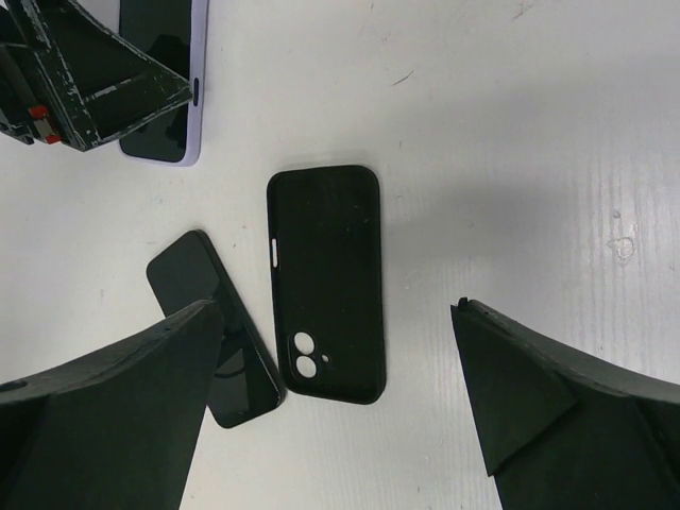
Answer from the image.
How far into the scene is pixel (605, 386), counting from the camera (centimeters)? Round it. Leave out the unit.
7
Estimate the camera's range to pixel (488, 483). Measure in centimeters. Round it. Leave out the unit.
25
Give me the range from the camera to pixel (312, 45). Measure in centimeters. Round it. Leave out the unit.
25
